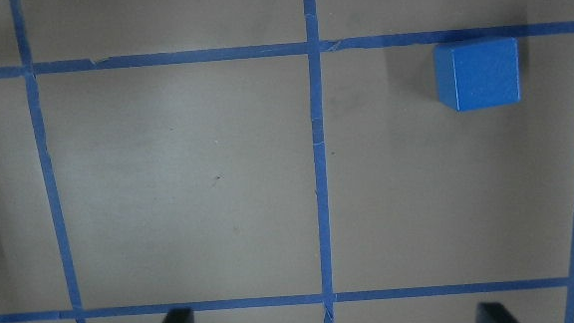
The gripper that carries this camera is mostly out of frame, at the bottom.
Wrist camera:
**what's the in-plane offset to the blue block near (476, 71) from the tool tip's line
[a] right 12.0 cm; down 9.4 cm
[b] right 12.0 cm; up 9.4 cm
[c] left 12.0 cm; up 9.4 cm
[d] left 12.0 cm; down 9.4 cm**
b

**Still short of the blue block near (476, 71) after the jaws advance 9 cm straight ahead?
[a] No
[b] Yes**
b

